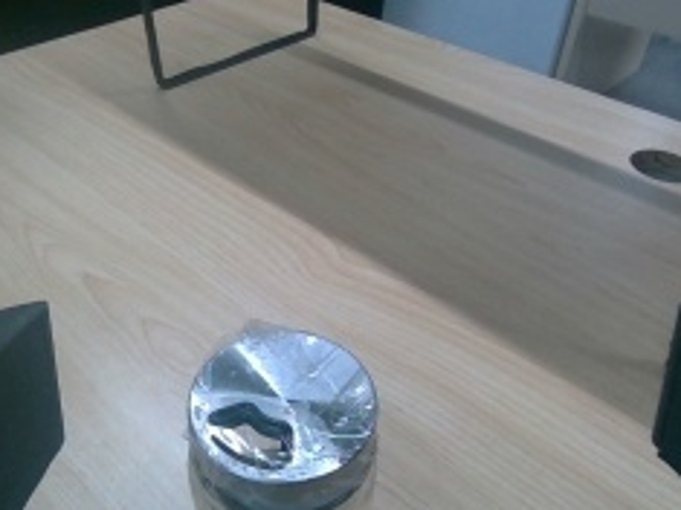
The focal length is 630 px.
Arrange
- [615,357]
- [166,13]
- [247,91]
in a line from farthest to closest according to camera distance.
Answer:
1. [166,13]
2. [247,91]
3. [615,357]

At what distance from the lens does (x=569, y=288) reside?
41.7cm

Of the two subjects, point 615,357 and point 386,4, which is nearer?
point 615,357

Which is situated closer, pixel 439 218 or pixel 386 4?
pixel 439 218

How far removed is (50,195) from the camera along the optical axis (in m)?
0.451

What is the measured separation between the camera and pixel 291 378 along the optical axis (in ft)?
0.666

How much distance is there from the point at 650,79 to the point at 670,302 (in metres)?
2.171

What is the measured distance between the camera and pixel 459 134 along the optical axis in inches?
22.08

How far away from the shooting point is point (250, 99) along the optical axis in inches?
23.27

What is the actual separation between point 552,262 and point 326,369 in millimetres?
273

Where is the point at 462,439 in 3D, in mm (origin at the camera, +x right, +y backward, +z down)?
(61, -321, 94)

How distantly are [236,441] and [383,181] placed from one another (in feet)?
1.094

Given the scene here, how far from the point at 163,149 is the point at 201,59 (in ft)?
0.606

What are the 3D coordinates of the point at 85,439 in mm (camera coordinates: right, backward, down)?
(-126, -299, 91)

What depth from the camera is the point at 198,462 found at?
19.2cm

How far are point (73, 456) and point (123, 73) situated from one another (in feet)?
1.468

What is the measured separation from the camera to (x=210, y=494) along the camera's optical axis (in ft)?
0.639

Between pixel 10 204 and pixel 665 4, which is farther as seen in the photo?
pixel 665 4

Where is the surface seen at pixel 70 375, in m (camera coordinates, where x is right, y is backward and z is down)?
(-0.144, -0.326, 0.064)

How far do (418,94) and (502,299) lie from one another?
0.288 meters

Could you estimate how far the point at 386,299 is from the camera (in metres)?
0.393

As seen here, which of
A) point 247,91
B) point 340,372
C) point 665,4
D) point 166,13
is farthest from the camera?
point 665,4

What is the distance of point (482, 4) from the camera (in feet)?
6.299
